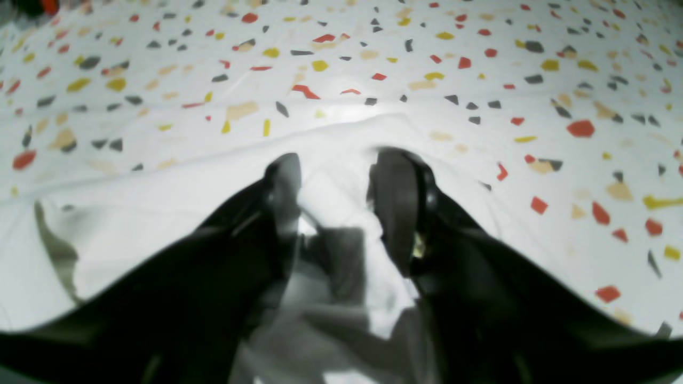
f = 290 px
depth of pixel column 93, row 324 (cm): 4.7
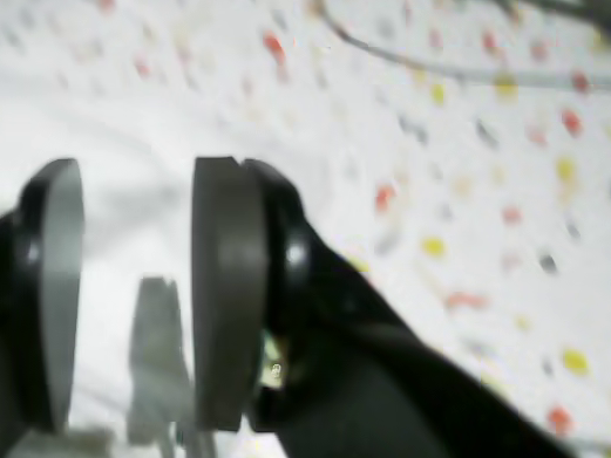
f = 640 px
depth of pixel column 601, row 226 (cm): 31.4
